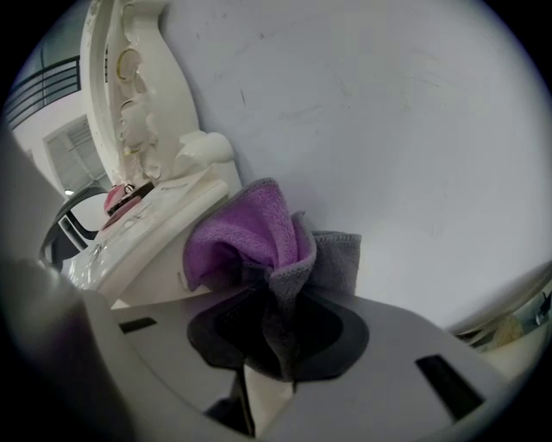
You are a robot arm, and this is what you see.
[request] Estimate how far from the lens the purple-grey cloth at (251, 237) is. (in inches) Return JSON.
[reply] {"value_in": 4.3}
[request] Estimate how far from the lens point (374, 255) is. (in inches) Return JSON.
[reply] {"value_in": 4.7}
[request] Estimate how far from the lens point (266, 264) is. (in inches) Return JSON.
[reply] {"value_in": 4.2}
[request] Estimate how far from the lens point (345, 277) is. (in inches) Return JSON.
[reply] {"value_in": 3.8}
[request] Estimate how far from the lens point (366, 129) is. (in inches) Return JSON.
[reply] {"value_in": 2.6}
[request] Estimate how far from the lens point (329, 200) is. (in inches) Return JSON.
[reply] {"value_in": 4.2}
